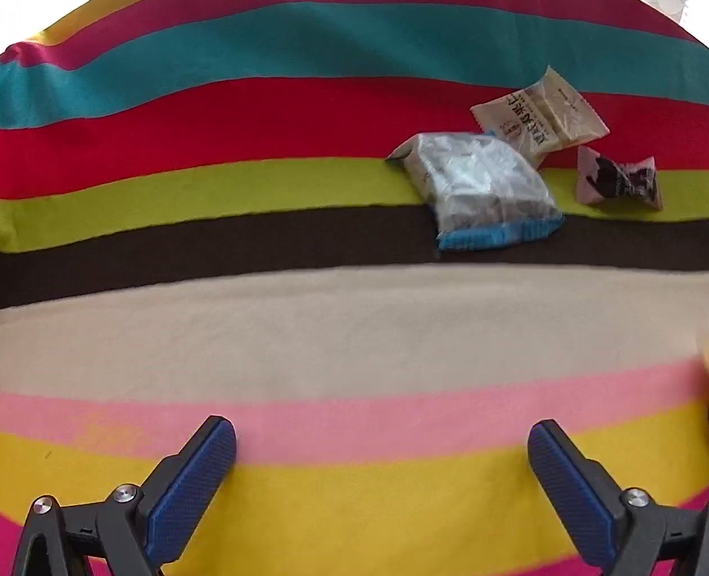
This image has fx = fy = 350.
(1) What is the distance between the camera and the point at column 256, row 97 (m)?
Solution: 0.205
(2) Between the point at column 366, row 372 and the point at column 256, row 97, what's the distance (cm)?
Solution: 19.4
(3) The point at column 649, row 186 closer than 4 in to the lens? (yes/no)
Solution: no
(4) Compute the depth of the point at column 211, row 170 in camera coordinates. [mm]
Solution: 197
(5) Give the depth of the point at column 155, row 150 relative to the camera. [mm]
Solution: 199
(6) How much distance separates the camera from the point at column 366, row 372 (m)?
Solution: 0.124
